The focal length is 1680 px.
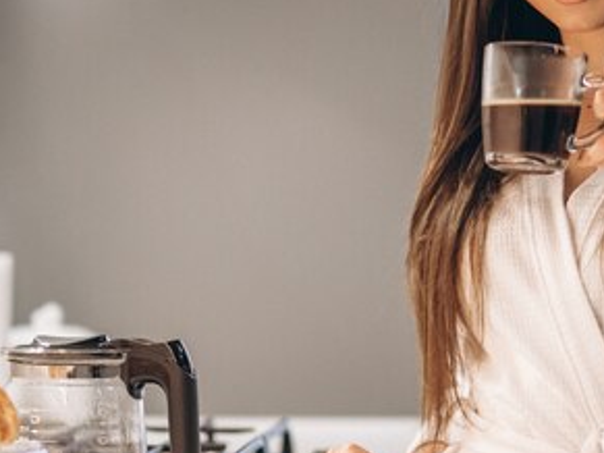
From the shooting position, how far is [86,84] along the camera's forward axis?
271cm

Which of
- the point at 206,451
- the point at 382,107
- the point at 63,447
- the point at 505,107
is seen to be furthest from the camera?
the point at 382,107

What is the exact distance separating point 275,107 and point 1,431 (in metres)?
1.40

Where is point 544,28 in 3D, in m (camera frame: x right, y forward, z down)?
(0.25, 1.70, -0.20)

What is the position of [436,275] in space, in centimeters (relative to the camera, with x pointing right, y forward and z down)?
(13, 161, 5)

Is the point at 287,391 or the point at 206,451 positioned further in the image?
the point at 287,391

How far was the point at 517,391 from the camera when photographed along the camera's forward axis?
1525 mm

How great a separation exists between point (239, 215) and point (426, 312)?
43.4 inches

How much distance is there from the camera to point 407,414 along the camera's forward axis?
8.76 ft

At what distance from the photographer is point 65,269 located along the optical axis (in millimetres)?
2721

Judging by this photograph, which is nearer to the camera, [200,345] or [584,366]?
[584,366]

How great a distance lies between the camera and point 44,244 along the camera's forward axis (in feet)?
8.93

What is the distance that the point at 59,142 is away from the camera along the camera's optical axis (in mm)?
2720

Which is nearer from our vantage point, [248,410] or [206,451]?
[206,451]

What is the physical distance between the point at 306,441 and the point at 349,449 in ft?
3.12

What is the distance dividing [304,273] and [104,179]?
1.17 ft

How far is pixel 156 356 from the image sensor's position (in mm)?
1603

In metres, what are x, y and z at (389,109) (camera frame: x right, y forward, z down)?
(0.14, 2.67, -0.19)

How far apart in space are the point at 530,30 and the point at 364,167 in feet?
3.28

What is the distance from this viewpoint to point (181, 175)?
2708 mm

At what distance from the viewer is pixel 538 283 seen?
5.00ft

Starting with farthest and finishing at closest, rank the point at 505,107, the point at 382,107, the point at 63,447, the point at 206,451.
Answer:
1. the point at 382,107
2. the point at 206,451
3. the point at 63,447
4. the point at 505,107

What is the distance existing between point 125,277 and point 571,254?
1.32m
